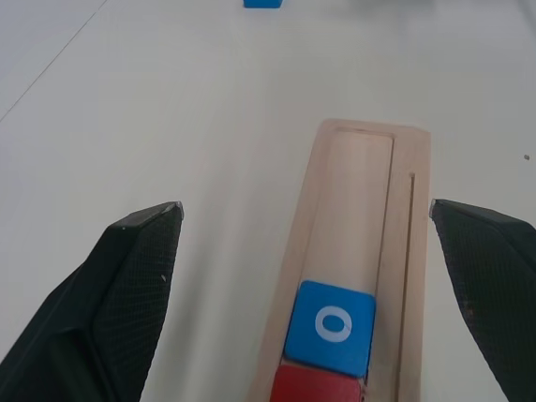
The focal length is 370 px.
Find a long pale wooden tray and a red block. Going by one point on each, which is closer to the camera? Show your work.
Long pale wooden tray: at (358, 230), depth: about 17.3 cm
Red block: at (295, 383), depth: about 12.4 cm
Depths: 12.4 < 17.3
Closer: red block
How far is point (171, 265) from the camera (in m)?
0.096
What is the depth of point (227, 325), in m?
0.158
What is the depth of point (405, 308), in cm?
14.6
